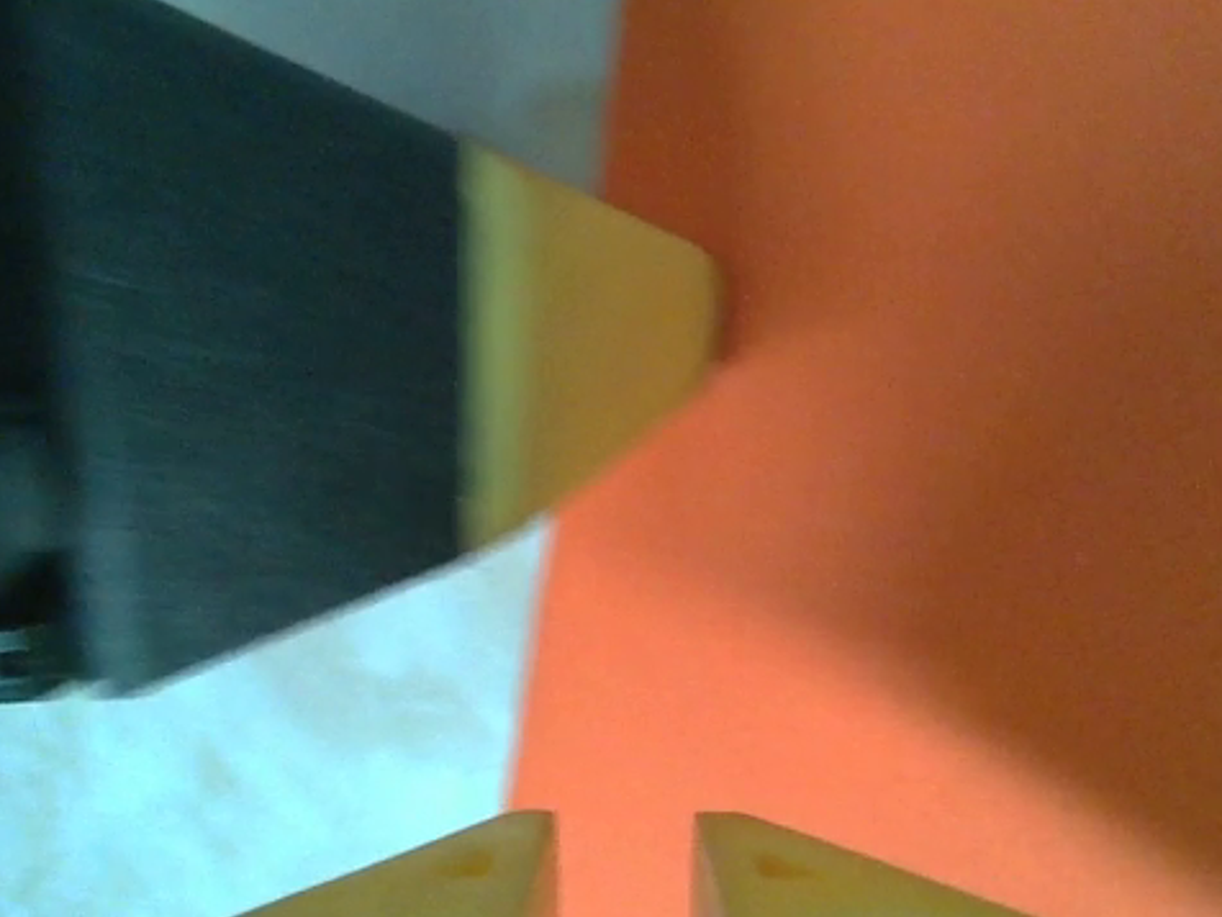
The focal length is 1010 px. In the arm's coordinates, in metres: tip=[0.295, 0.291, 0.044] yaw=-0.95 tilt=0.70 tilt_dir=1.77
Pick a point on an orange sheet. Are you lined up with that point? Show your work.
Orange sheet: at (1023, 584)
Spot straight below the gripper: (799, 738)
Offset right in the picture ≈ 0.024 m
Offset up in the picture ≈ 0.023 m
Picture right, in the arm's axes = (cos(yaw), sin(yaw)) = (cos(-0.95), sin(-0.95)) = (0.582, -0.813)
Picture up, in the arm's axes = (-sin(yaw), cos(yaw)) = (0.813, 0.582)
Move = offset right × picture right + offset up × picture up = 0.024 × (0.582, -0.813) + 0.023 × (0.813, 0.582) = (0.033, -0.006) m
Goal = tip + move = (0.295, 0.291) + (0.033, -0.006) = (0.328, 0.285) m
Distance to move = √(0.033² + (-0.006)²) = 0.034 m
Lined up (within 0.02 m)? 0.034 ≥ 0.02, so no
